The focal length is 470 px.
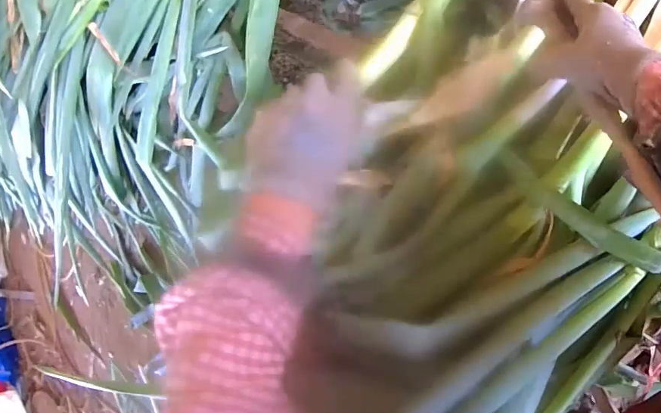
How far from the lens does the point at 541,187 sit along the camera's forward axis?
37.8 centimetres

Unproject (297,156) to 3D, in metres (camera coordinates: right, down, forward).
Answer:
(-0.026, -0.038, 0.366)

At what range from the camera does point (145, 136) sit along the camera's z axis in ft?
1.861

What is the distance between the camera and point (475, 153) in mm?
432

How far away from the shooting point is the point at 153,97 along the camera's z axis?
0.554m

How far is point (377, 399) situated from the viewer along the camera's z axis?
1.337 ft

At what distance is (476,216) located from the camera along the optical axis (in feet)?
1.344

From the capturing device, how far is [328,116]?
36.4 cm

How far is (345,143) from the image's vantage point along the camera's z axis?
0.372 m

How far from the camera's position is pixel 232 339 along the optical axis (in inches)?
12.04
